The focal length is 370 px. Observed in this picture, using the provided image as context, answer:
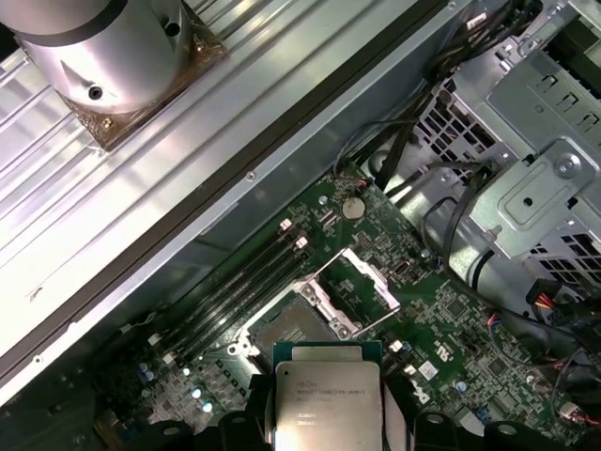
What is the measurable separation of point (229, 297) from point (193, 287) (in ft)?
0.111

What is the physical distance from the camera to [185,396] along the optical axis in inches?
12.56

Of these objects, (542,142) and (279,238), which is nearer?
(542,142)

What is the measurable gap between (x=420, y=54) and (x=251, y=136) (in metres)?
0.176

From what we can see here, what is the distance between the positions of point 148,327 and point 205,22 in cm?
31.0

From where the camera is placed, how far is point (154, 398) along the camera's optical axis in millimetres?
320

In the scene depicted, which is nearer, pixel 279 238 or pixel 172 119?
pixel 279 238

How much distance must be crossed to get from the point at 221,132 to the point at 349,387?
0.292 meters

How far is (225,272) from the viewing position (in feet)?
1.078

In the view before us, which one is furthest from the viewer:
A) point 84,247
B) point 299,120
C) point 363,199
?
point 84,247

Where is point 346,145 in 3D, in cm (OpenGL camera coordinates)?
(3.6, 6.8, -29.6)

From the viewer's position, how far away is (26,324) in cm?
35.6

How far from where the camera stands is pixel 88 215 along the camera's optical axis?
14.42 inches

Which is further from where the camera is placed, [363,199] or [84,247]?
[84,247]

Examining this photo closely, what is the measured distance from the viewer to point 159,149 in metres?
0.370

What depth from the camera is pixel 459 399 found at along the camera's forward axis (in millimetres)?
309

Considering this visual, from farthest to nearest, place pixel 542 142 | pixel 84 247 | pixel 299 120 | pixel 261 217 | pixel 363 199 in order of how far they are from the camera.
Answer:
pixel 84 247 → pixel 363 199 → pixel 261 217 → pixel 542 142 → pixel 299 120

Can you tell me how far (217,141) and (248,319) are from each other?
0.175 meters

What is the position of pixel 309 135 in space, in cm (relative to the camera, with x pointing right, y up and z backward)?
(0.4, 4.8, -18.8)

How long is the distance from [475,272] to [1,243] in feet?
1.491

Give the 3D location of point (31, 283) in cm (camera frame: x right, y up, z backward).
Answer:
(-26.4, -5.2, -36.0)

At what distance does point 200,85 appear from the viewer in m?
0.375

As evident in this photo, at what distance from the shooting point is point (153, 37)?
0.322m
